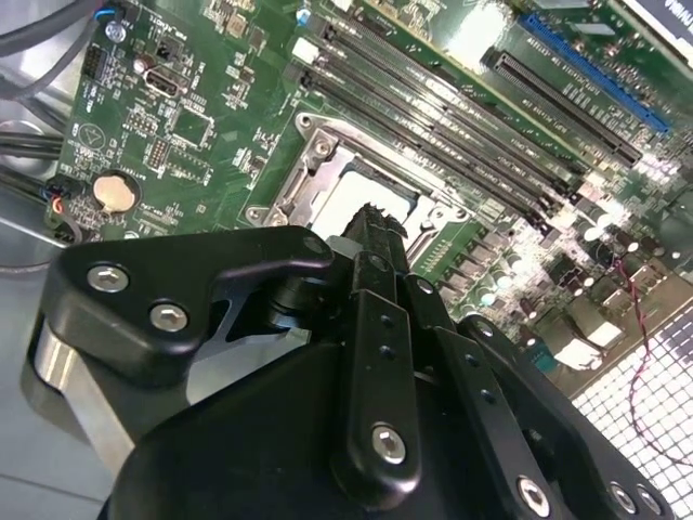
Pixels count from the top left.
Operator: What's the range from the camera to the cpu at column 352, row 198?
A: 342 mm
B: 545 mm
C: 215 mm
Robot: C: 215 mm
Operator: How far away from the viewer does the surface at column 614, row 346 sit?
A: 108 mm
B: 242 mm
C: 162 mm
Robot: B: 242 mm
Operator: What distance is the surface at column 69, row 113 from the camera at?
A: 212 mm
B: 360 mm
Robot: A: 212 mm
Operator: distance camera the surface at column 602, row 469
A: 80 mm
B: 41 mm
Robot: A: 80 mm
